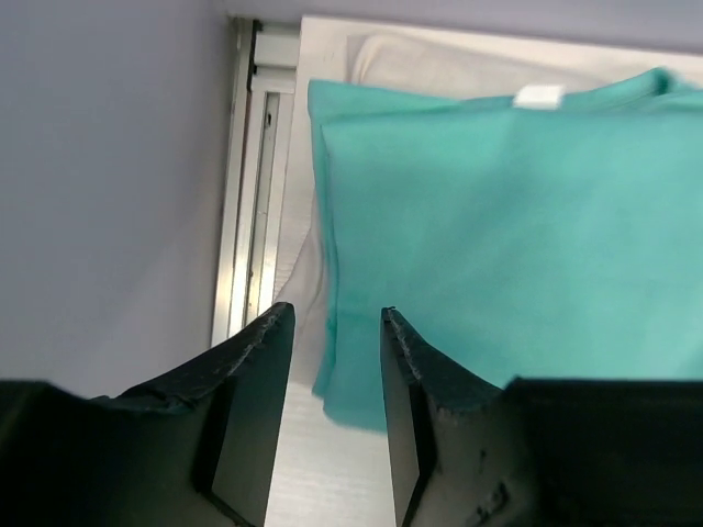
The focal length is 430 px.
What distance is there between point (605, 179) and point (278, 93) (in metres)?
0.21

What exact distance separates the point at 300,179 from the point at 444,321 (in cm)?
13.1

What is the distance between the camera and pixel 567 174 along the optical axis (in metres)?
0.21

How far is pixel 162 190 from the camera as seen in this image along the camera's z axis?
226 millimetres

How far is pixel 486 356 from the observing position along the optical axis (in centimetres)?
20.8

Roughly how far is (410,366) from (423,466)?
0.03 metres

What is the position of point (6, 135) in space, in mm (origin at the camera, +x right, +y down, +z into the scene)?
(-102, -39, 127)

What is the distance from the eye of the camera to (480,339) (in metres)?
0.21

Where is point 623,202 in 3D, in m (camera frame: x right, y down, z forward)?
(0.134, -0.032, 0.211)

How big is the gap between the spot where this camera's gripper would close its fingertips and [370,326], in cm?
7.9

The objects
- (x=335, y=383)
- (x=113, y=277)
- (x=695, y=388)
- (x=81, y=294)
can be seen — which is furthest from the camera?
(x=335, y=383)

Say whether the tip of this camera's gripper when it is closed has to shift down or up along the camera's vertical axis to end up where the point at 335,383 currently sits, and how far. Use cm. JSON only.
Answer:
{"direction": "down", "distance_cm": 4.0}

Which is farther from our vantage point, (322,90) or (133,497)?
(322,90)

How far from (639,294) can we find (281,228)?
0.664 feet

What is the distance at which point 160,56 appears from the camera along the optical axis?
211 millimetres

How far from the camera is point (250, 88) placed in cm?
29.8

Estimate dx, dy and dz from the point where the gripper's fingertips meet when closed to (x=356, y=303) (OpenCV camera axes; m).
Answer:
(0.009, 0.002, 0.080)

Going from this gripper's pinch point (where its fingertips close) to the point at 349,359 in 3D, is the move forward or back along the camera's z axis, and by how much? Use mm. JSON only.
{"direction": "forward", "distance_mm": 67}

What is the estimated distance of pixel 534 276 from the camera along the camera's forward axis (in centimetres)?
21.0

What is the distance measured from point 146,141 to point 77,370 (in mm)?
109

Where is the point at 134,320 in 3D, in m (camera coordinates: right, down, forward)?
(-0.107, 0.026, 0.212)

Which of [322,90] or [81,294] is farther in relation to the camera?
[322,90]

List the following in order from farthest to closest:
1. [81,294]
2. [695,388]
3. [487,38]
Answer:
[487,38] → [81,294] → [695,388]

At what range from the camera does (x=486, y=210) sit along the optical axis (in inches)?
8.45

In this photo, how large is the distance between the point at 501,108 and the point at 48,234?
20.6cm

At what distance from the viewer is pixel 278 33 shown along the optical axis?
295 millimetres
